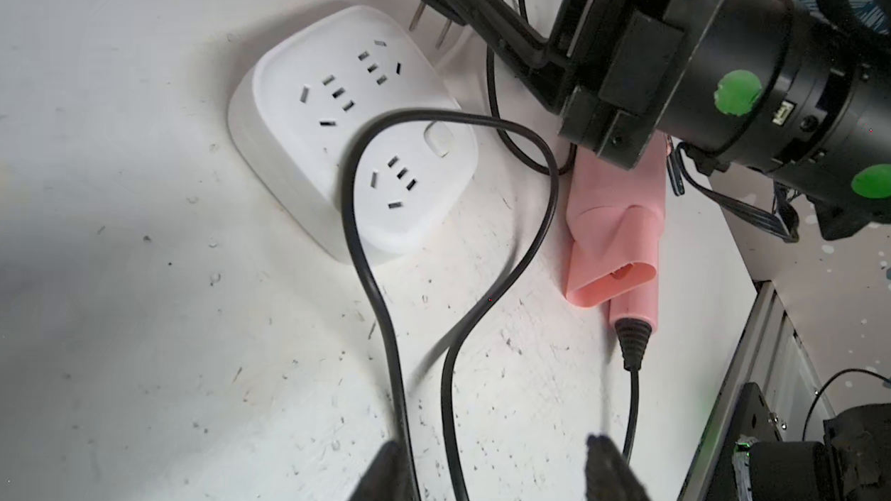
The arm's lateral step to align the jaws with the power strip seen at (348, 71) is 6.4 centimetres left.
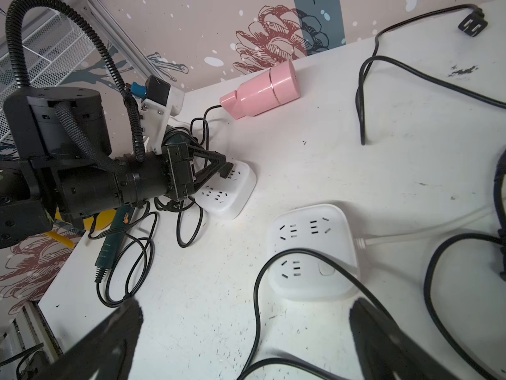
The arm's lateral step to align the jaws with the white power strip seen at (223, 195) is 4.0 centimetres left.
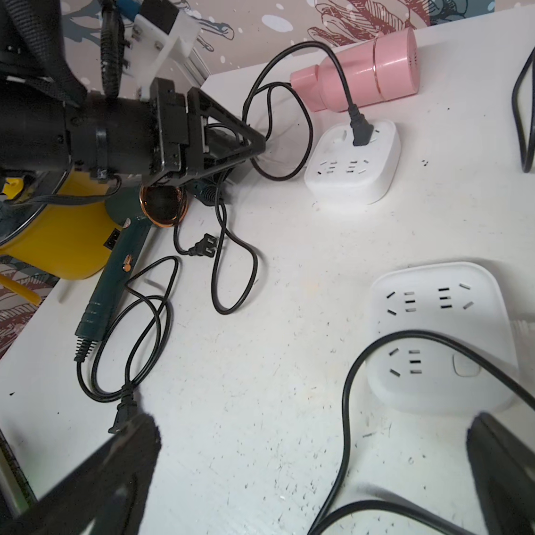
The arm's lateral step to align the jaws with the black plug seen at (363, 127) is 5.2 centimetres right.
